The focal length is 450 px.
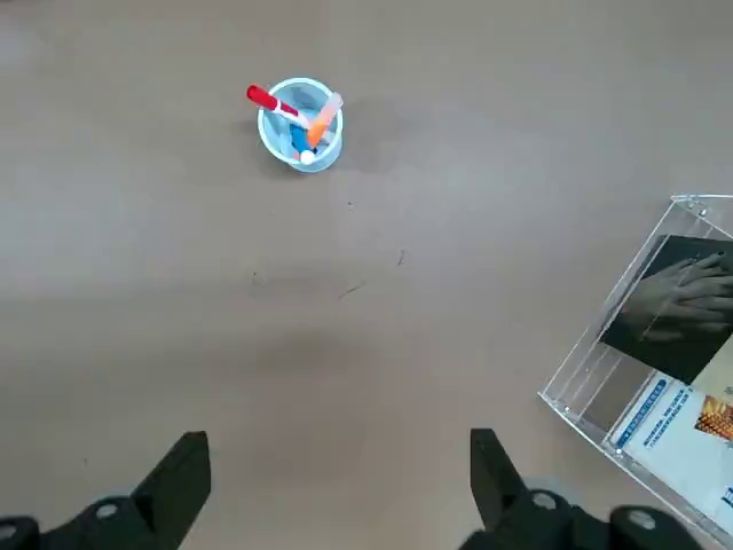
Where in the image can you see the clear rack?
(569, 395)

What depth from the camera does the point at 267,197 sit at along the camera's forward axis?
577 mm

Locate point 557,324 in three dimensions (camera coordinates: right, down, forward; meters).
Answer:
(0.253, 0.064, 0.592)

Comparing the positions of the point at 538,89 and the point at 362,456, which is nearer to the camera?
the point at 538,89

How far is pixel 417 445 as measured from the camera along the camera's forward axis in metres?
0.61

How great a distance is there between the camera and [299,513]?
2.044 feet

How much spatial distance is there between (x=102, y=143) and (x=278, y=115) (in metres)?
0.26

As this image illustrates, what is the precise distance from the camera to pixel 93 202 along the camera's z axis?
1.903ft

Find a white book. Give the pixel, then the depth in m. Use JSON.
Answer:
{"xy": [687, 440], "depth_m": 0.451}

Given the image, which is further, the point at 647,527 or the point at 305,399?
the point at 305,399

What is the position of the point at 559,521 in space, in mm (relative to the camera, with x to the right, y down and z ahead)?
(38, 49, 88)

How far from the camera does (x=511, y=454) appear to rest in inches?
24.09

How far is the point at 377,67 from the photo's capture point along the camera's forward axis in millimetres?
559

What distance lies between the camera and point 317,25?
0.55 meters

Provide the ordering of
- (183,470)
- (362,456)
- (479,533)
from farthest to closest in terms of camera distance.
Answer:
1. (362,456)
2. (183,470)
3. (479,533)

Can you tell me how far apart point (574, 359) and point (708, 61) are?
0.41 meters

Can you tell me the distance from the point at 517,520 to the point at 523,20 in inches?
24.21

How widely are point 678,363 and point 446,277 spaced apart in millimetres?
272

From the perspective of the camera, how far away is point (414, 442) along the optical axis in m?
0.61
